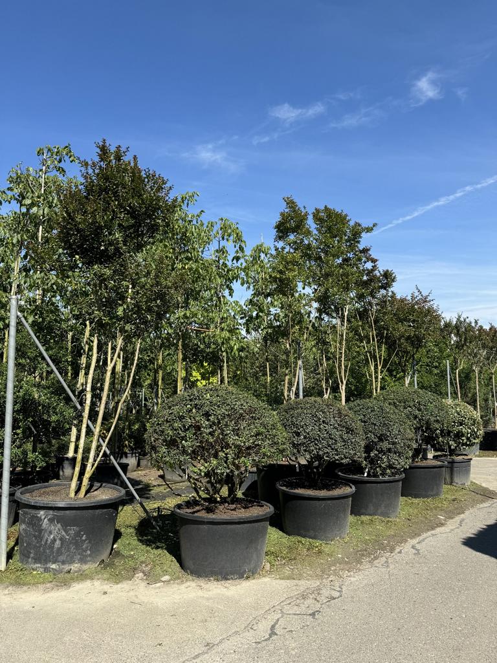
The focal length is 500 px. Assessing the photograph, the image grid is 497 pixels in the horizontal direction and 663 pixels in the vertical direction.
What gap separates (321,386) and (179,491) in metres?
11.7

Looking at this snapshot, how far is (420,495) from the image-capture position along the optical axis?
26.3 feet

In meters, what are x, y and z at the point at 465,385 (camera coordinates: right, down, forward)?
(9.30, 2.31, 21.27)

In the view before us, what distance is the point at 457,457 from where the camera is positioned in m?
10.1

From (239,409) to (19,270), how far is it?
466cm

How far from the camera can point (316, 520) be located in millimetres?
5531

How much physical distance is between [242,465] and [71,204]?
314 centimetres

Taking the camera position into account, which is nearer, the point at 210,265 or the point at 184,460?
the point at 184,460

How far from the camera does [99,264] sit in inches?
213

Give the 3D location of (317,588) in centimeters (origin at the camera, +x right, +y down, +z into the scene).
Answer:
(59, 220, 424)

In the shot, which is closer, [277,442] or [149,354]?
[277,442]

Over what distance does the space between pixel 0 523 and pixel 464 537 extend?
5115 millimetres

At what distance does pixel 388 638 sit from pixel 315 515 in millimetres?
2236

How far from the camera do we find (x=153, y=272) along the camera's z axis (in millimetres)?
5281

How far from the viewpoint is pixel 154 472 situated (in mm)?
10672

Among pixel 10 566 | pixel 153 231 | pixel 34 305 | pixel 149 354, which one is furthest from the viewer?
pixel 149 354

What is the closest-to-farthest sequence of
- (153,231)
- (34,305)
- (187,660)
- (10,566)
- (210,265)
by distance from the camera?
1. (187,660)
2. (10,566)
3. (153,231)
4. (34,305)
5. (210,265)

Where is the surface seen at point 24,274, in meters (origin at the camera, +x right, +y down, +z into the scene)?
(-3.28, -0.84, 7.27)

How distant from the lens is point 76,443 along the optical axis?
854cm

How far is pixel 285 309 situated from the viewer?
30.6ft

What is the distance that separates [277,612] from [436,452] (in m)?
12.6

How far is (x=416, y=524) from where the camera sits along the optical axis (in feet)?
21.4

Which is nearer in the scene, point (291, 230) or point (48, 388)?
point (48, 388)
